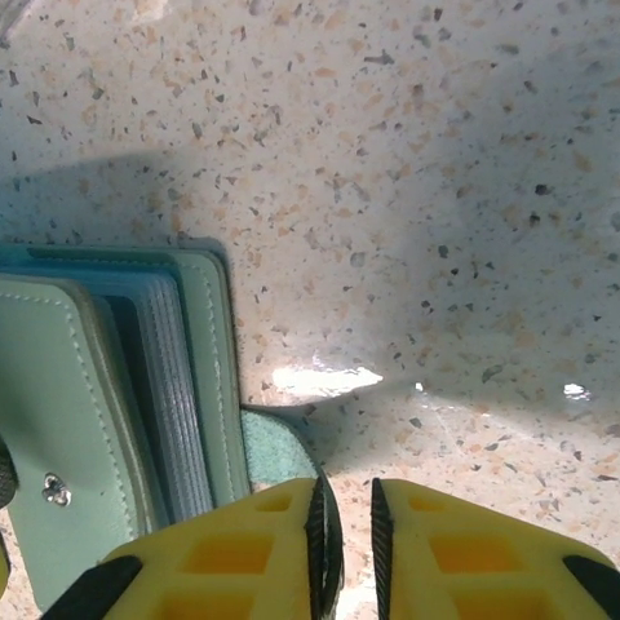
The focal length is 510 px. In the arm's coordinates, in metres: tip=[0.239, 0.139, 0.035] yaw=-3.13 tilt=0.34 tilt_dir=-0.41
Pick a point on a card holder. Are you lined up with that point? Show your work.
Card holder: at (32, 335)
Going straight down, the gripper lands at: (384, 424)
Error right in the picture ≈ -0.064 m
Error up in the picture ≈ 0.029 m
Picture right, in the arm's axes = (cos(yaw), sin(yaw)) = (cos(-3.13), sin(-3.13)) = (-1.000, -0.012)
Picture up, in the arm's axes = (-sin(yaw), cos(yaw)) = (0.012, -1.000)
Move = error right × picture right + error up × picture up = -0.064 × (-1.000, -0.012) + 0.029 × (0.012, -1.000) = (0.064, -0.028) m
Goal = tip + move = (0.239, 0.139) + (0.064, -0.028) = (0.303, 0.111) m
Distance to move = √(0.064² + (-0.028)²) = 0.070 m
Lined up (within 0.02 m)? 0.070 ≥ 0.02, so no
